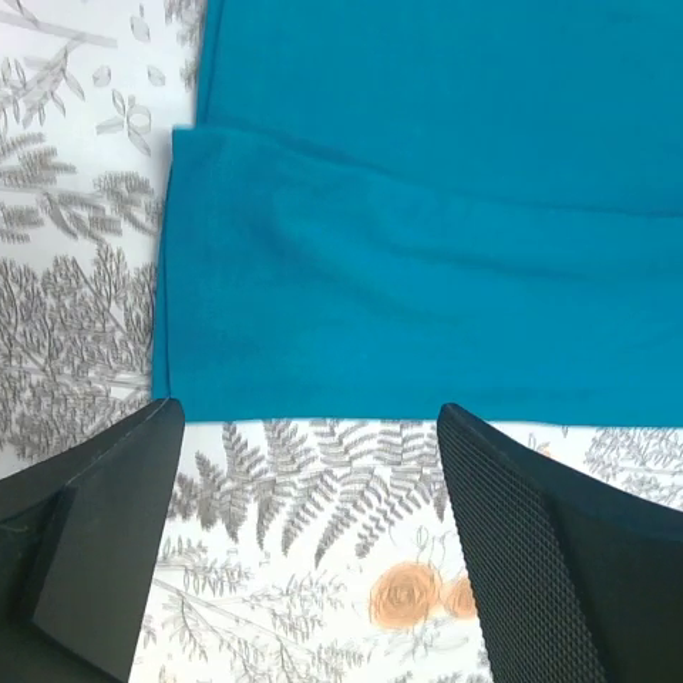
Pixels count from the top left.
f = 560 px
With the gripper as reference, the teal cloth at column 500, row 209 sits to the right.
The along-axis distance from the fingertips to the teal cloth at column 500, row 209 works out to 5 inches.
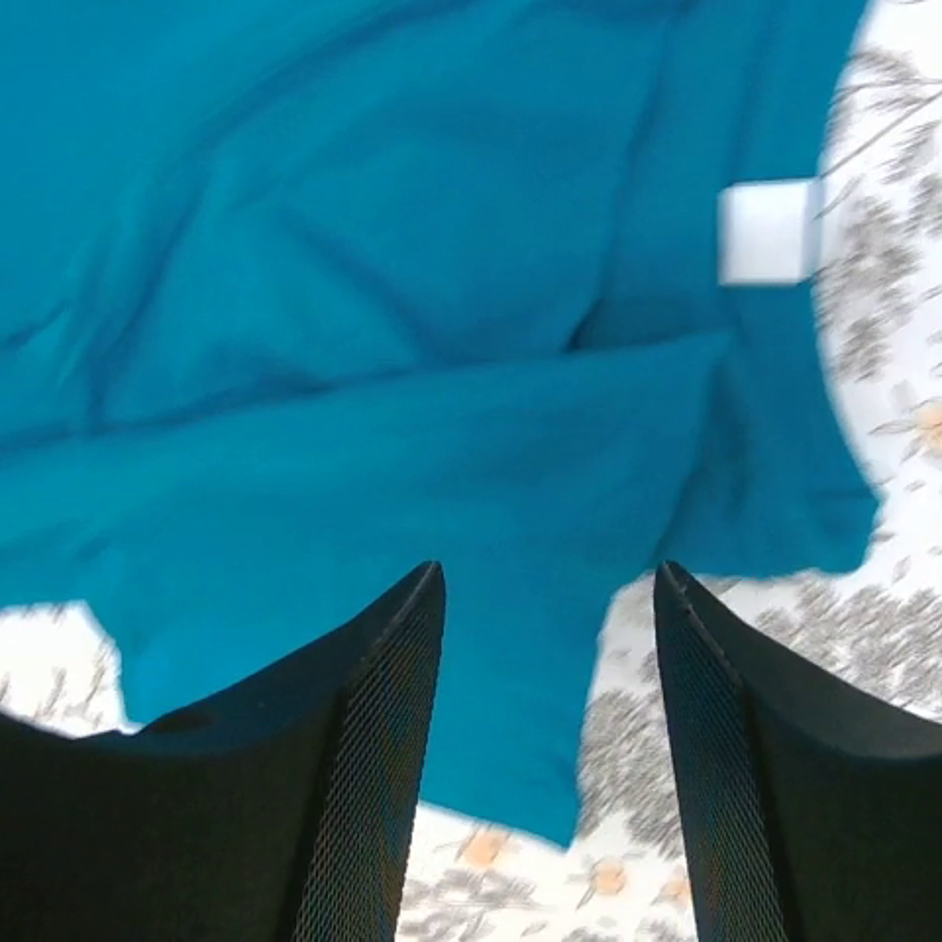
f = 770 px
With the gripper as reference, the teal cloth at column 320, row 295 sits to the left.
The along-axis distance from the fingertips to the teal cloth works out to 4 inches.
